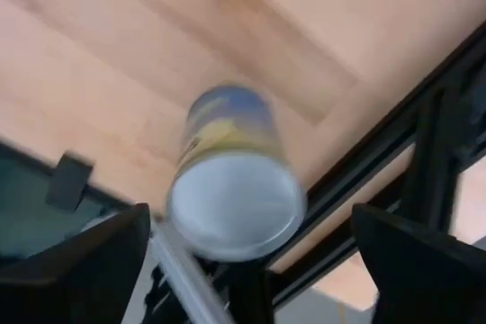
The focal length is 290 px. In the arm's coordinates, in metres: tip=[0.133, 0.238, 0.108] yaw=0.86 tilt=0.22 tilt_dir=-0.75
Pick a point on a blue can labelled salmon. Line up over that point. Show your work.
Blue can labelled salmon: at (230, 125)
Where the gripper would land: (253, 180)
Gap right in the image: about -0.010 m
Gap up in the image: about 0.012 m
Image right, in the arm's axes = (cos(yaw), sin(yaw)) = (cos(0.86), sin(0.86)) = (0.652, 0.758)
Image up, in the arm's axes = (-sin(yaw), cos(yaw)) = (-0.758, 0.652)
Move = gap right * image right + gap up * image up = -0.010 * (0.652, 0.758) + 0.012 * (-0.758, 0.652) = (-0.016, 0.000) m
Target = tip + move = (0.133, 0.238) + (-0.016, 0.000) = (0.117, 0.238) m
Length of the move = sqrt((-0.016)^2 + 0.000^2) = 0.016 m
Lined up before the move (within 0.02 m)? 0.016 < 0.02, so yes
